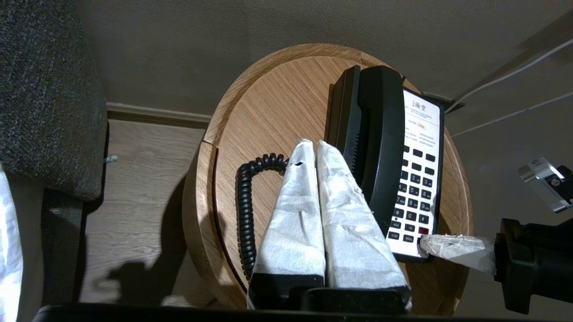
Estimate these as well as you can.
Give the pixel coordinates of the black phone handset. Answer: (x=380, y=134)
